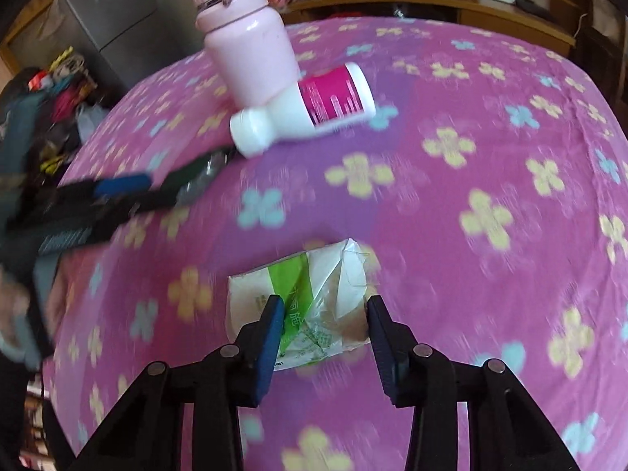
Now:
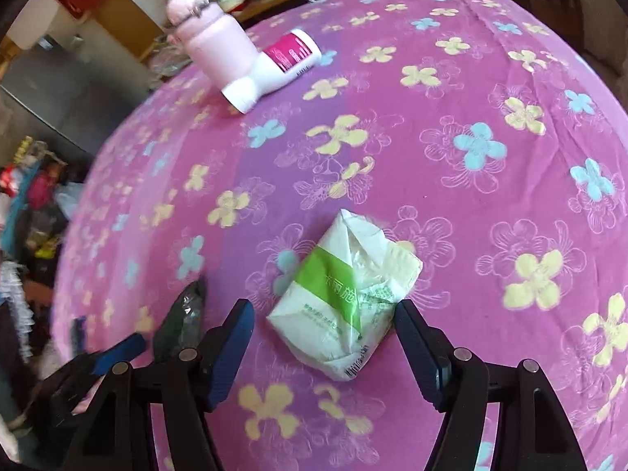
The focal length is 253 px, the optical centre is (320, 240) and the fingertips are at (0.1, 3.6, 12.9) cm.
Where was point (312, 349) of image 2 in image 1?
out of view
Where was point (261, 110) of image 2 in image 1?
[270, 163]
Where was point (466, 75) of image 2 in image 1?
[544, 246]
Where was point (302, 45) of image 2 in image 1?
[353, 93]
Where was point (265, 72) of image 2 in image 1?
[290, 116]
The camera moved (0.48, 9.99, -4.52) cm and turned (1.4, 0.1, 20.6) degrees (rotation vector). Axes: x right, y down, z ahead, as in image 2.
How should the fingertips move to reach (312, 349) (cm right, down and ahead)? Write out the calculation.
Match in image 1: out of view, so can't triangulate
Estimated depth ≈ 11.6 cm
Right of the camera ≈ -0.4 cm
Down from the camera ≈ 5.4 cm
Offset = (right, down, depth) − fingertips = (-0.4, 5.4, 11.6) − (0.1, 3.6, 12.9) = (-0.5, 1.8, -1.3) cm
Between the fingers? maybe
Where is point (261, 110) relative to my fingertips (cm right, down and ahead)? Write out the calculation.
Match in image 1: (270, 163)
Lens distortion: too large to triangulate
Estimated depth ≈ 24.0 cm
Right of the camera ≈ -6.4 cm
Down from the camera ≈ -13.9 cm
Offset = (right, down, depth) − fingertips = (-6.4, -13.9, 24.0) − (0.1, 3.6, 12.9) = (-6.5, -17.5, 11.1) cm
Between the fingers? no
